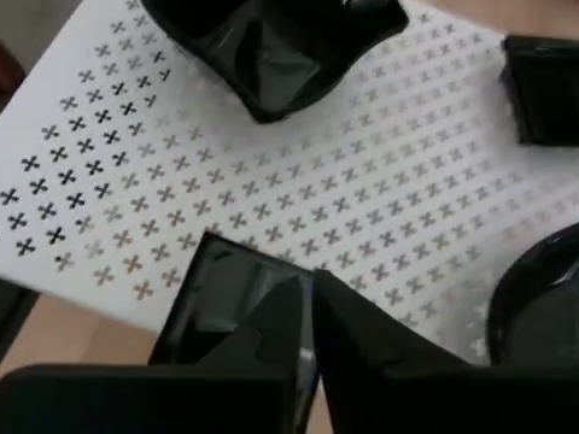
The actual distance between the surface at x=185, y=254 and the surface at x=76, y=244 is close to 41mm.
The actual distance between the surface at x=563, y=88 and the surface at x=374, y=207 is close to 126mm.
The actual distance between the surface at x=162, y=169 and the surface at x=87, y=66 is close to 61mm.
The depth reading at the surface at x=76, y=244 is 143mm.
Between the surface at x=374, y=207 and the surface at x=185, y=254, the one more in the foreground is the surface at x=185, y=254.
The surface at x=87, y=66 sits 170mm from the camera.
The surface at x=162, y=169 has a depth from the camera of 161mm.
